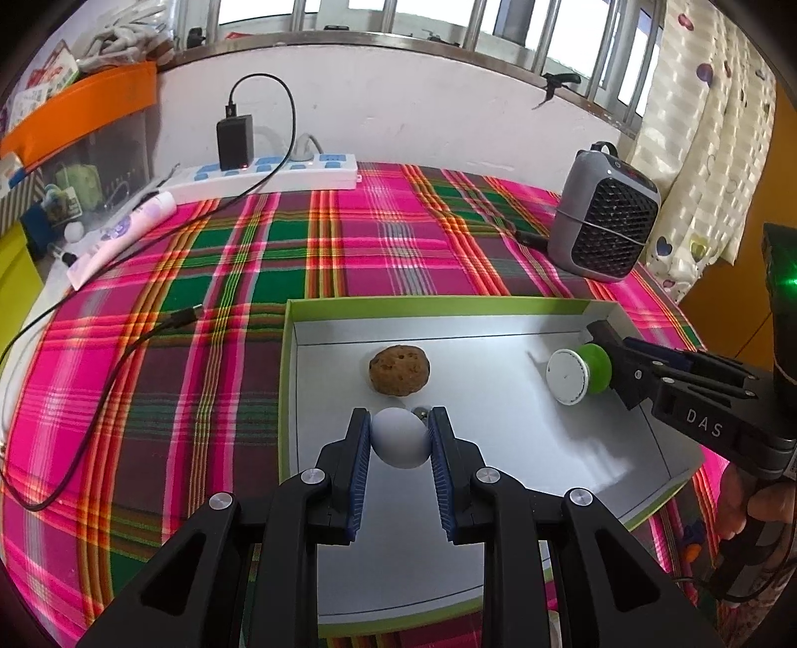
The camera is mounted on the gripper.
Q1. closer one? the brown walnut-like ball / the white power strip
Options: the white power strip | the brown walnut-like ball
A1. the brown walnut-like ball

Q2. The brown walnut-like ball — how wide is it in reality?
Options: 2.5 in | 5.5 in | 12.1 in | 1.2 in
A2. 1.2 in

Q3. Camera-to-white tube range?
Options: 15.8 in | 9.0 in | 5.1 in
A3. 9.0 in

